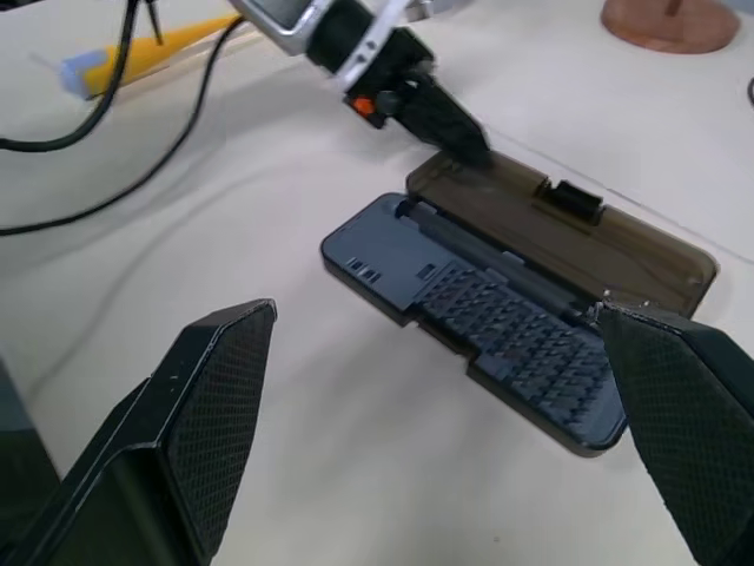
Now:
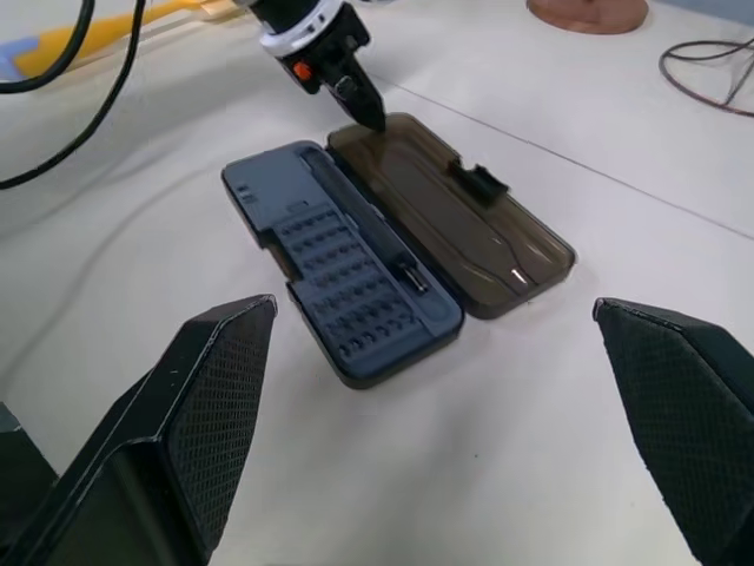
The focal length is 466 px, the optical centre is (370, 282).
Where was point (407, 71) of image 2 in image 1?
[461, 91]
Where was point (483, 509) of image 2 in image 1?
out of view
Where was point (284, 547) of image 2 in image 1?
out of view
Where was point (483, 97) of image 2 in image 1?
[541, 123]
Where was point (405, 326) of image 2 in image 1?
moved
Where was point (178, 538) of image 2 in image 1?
on the gripper
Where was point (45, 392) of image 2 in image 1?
[65, 417]
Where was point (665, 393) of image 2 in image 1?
on the gripper
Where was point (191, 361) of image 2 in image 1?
on the gripper
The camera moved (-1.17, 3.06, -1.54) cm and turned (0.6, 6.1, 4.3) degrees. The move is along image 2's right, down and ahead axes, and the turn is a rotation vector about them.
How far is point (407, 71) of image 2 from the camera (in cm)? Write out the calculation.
Match in image 1: (461, 91)
Lens distortion: small
With the camera's turn undone = (461, 91) rotated by (-0.6, -6.1, -4.3) degrees = (396, 95)
Disparity in y = 95 - 71 = 24 px
Pixels from centre = 95 - 282 = -187 px
Depth = (focal length * move down - pixels from centre * move ahead) / disparity = (466 * 3.06 - (-187) * (-1.54)) / 24 = (1425.96 - 287.98) / 24 = 1137.98 / 24 = 47.4 cm
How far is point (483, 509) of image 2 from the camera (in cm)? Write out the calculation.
Match in image 1: out of view, so can't triangulate
Depth ≈ 21.1 cm
